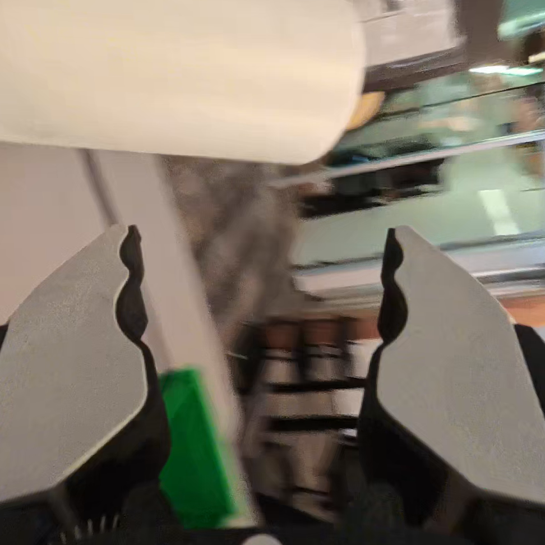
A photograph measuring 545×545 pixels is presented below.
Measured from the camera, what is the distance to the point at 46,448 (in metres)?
0.068

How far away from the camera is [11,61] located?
11.2cm

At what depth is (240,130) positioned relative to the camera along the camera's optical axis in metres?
0.158

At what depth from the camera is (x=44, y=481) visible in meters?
0.064

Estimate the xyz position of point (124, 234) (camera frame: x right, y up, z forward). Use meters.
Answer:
(-0.039, 0.011, 0.118)

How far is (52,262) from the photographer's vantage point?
0.450 metres

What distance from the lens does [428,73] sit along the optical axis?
19.46 inches

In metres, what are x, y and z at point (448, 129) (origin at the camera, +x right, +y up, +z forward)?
(1.812, 1.494, 4.586)

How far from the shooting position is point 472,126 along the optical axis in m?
4.351

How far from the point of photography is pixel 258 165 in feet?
12.741

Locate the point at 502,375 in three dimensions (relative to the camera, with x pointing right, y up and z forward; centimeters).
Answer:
(4.0, -1.7, 7.9)

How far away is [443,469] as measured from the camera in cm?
6.6

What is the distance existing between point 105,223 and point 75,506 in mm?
512
